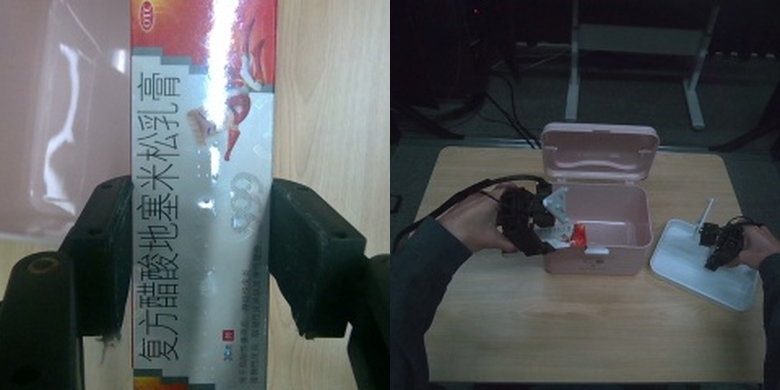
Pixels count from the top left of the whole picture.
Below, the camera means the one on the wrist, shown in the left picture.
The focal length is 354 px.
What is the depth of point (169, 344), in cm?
8.8
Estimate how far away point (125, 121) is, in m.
0.30
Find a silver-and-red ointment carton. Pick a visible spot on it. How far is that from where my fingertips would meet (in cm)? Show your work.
Where the fingertips would meet: pixel (198, 218), depth ≈ 11.4 cm
Silver-and-red ointment carton: pixel (202, 195), depth ≈ 8.6 cm
Ahead = object depth - fingertip depth = 8.6 - 11.4 = -2.8 cm
Right of the fingertips ≈ -0.2 cm
Down from the fingertips ≈ -0.7 cm
Straight-line distance = sqrt(ahead^2 + right^2 + down^2) = sqrt((-2.8)^2 + (-0.2)^2 + (-0.7)^2) = 2.9 cm
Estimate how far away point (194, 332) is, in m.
0.09
